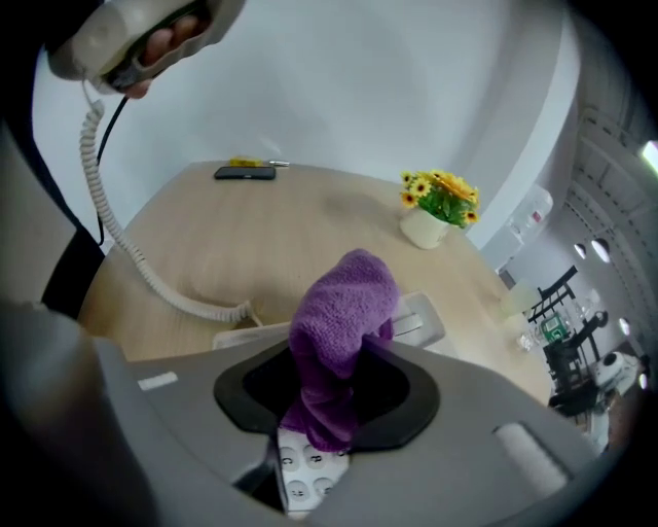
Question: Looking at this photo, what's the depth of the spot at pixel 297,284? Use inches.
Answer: 7.8 in

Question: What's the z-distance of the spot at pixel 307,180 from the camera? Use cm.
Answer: 43.7 cm

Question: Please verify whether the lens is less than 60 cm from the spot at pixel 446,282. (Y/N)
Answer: Y

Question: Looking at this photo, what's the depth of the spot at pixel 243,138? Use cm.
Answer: 40.5 cm

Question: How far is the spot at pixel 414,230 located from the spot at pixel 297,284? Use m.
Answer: 0.283 m

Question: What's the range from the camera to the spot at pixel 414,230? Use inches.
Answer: 12.7 in

